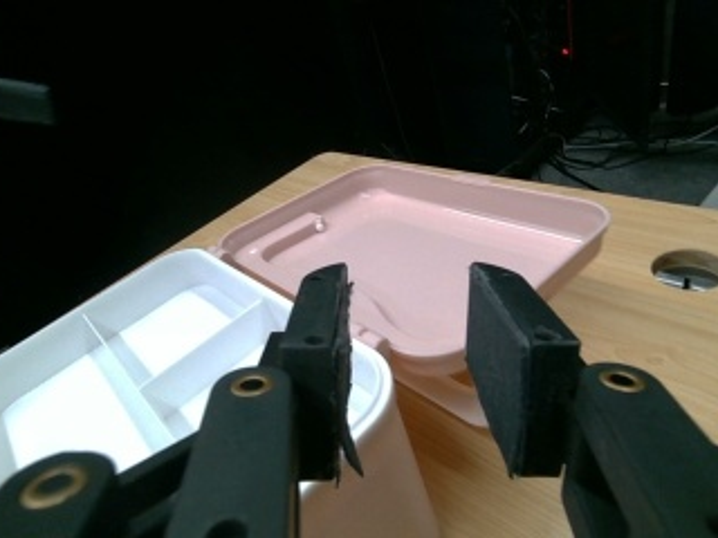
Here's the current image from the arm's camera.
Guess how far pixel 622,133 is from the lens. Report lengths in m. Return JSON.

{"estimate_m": 1.86}

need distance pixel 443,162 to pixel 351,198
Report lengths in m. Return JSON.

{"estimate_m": 1.52}

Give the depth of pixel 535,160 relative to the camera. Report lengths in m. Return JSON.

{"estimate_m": 1.76}

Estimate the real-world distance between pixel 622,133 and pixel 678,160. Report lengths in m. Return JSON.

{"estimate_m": 0.29}

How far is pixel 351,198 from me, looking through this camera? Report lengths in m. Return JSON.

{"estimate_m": 0.41}

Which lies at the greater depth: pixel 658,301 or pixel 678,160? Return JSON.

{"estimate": "pixel 678,160"}

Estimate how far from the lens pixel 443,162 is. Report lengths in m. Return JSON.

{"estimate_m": 1.85}

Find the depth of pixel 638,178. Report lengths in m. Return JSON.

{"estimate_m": 1.62}

